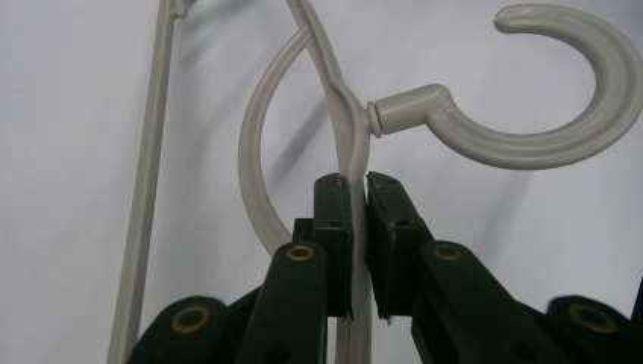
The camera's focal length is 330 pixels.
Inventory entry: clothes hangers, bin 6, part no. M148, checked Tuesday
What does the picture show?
A dark gripper closes around part of a grey hanger with a curved hook, against a plain pale surface.
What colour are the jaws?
Black
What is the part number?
The part number is M148.
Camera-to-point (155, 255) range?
17.0 cm
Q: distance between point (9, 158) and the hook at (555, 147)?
26.0 cm
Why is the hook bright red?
The hook isn't red; it is grey.
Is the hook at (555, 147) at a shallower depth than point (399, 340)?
yes
